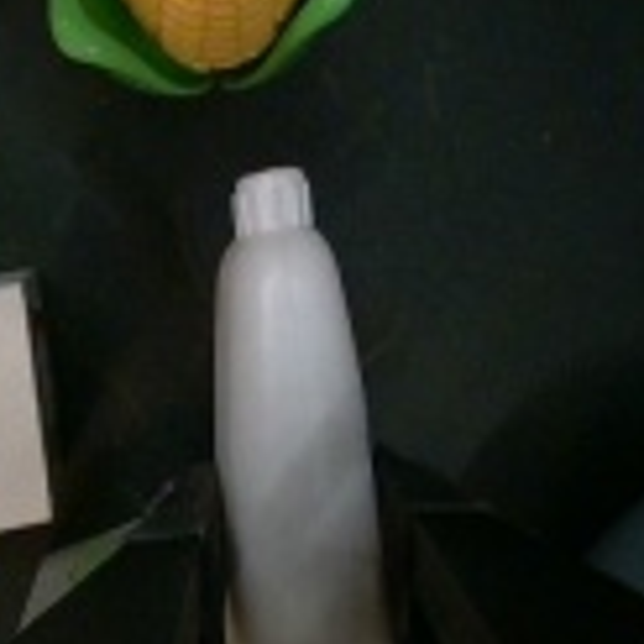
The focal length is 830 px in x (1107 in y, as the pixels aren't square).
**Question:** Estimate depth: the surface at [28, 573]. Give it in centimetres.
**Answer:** 20.3

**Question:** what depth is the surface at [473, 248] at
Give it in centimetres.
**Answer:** 21.6

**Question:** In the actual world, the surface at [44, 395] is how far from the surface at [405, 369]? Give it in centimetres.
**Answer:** 9.1

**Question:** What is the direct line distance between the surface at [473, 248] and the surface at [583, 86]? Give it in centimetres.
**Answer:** 4.1

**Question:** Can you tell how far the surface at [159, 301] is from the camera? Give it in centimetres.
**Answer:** 20.3

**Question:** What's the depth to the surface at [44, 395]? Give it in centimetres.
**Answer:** 18.5

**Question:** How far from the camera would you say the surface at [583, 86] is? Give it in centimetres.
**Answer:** 21.8

